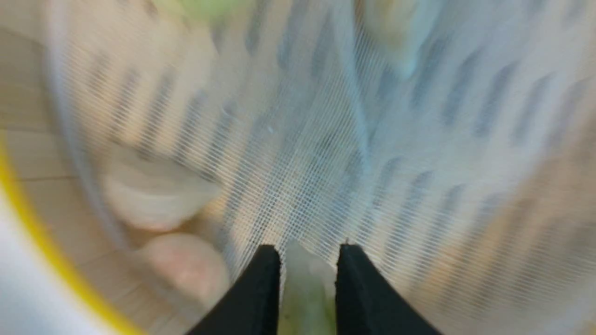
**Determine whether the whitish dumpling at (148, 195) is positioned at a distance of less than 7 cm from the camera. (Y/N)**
N

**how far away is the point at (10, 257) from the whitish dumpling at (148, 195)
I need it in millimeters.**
101 mm

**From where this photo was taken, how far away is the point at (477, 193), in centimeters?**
15.6 cm

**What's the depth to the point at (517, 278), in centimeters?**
15.8 cm

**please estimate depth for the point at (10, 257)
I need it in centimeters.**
20.7 cm

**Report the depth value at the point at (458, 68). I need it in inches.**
5.9 in

